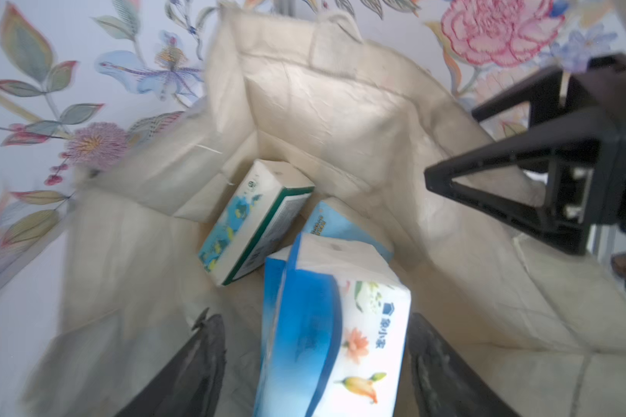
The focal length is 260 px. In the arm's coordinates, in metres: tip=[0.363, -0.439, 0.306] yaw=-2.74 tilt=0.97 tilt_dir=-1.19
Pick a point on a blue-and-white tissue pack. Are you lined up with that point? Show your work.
Blue-and-white tissue pack: at (331, 337)
Going straight down, the gripper lands at: (315, 330)
Error right in the image ≈ 0.006 m
Error up in the image ≈ -0.003 m
Image right, in the arm's axes = (cos(yaw), sin(yaw)) = (cos(-2.74), sin(-2.74)) = (-0.920, -0.391)
Image up, in the arm's axes = (-sin(yaw), cos(yaw)) = (0.391, -0.920)
Move = error right × image right + error up × image up = 0.006 × (-0.920, -0.391) + (-0.003) × (0.391, -0.920) = (-0.007, 0.000) m
Goal = tip + move = (0.363, -0.439) + (-0.007, 0.000) = (0.356, -0.439) m
Distance to move = √((-0.007)² + 0.000²) = 0.007 m
Lined up (within 0.02 m)? 0.007 < 0.02, so yes
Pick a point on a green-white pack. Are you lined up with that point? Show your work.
Green-white pack: at (255, 218)
Going straight down, the gripper lands at: (315, 330)
Error right in the image ≈ -0.063 m
Error up in the image ≈ 0.102 m
Image right, in the arm's axes = (cos(yaw), sin(yaw)) = (cos(-2.74), sin(-2.74)) = (-0.920, -0.391)
Image up, in the arm's axes = (-sin(yaw), cos(yaw)) = (0.391, -0.920)
Move = error right × image right + error up × image up = -0.063 × (-0.920, -0.391) + 0.102 × (0.391, -0.920) = (0.098, -0.069) m
Goal = tip + move = (0.363, -0.439) + (0.098, -0.069) = (0.461, -0.508) m
Distance to move = √(0.098² + (-0.069)²) = 0.120 m
Lined up (within 0.02 m)? 0.120 ≥ 0.02, so no
